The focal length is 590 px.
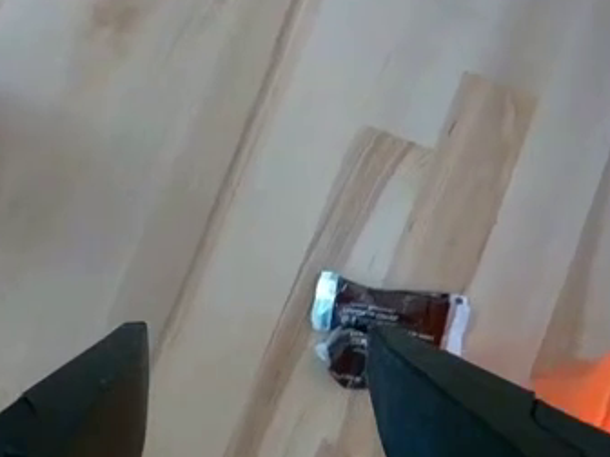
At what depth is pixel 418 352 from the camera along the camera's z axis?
0.313ft

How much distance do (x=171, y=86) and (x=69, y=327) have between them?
0.483 ft

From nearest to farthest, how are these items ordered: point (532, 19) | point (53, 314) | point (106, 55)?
1. point (53, 314)
2. point (106, 55)
3. point (532, 19)

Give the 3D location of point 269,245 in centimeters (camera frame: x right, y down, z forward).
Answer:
(-2.0, 0.9, 32.2)

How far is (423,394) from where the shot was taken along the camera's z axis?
86 mm

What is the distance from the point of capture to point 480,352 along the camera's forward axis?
324 mm

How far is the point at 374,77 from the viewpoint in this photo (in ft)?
1.117

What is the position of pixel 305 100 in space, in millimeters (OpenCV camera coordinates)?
(-1, -71, 335)

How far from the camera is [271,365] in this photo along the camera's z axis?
313mm

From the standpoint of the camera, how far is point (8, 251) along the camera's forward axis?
1.011 feet

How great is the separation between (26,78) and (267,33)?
0.466 ft

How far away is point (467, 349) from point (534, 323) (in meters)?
0.037

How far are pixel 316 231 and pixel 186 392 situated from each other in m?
0.112

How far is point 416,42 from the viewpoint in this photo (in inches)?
13.59

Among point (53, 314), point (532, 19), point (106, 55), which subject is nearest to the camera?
point (53, 314)

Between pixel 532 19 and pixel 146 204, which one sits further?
pixel 532 19

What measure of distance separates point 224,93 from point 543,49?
6.98 inches

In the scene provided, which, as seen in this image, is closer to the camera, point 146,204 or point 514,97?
point 146,204

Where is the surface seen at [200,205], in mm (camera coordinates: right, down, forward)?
(-58, -13, 322)

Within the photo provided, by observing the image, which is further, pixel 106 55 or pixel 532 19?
pixel 532 19

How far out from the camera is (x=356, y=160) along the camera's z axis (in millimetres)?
333

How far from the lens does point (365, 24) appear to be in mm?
344

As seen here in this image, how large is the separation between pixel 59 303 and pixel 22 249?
0.038m
